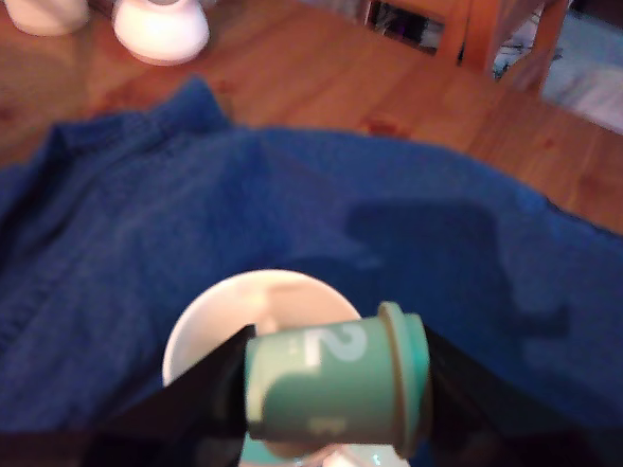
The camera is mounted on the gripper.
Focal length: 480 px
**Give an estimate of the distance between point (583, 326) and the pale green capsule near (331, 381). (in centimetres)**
About 24 cm.

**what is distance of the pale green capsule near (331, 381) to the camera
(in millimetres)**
About 105 mm.

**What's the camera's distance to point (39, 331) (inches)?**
About 9 in.

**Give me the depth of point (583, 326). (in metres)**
About 0.29 m.

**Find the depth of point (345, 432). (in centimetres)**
About 11 cm.

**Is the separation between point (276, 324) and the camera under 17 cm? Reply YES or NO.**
NO.

